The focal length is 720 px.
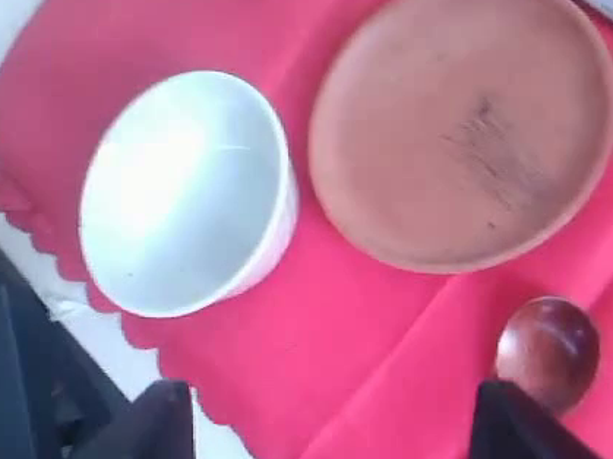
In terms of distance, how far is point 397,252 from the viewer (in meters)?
0.34

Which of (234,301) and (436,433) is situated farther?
(234,301)

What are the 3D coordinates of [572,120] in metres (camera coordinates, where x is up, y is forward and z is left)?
(0.048, 0.317, -0.118)

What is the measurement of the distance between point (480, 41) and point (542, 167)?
0.242 feet

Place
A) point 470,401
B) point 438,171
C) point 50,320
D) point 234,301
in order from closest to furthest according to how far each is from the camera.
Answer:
1. point 470,401
2. point 438,171
3. point 234,301
4. point 50,320

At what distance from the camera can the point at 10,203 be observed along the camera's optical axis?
1.660ft

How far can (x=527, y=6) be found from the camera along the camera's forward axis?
33.9 centimetres

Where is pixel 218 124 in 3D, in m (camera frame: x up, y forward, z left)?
(0.057, 0.397, 0.048)

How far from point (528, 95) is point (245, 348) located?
188 mm

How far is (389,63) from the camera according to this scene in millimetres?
371

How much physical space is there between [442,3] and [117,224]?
0.21 metres

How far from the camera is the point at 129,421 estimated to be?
100 mm

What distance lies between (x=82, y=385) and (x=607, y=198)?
35.4 cm

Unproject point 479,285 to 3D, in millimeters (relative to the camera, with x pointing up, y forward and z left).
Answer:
(-25, 324, -78)

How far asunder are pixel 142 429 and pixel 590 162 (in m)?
0.26

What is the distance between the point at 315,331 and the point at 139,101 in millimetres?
155

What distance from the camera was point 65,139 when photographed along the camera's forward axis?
0.49 meters

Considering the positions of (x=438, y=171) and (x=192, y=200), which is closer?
(x=438, y=171)

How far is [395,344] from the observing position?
33.5cm

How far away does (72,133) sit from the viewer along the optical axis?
1.590ft

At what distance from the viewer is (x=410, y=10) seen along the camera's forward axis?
1.205 feet

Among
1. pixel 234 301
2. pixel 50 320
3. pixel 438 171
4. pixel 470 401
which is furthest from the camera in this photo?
pixel 50 320

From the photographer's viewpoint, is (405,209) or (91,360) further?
(91,360)
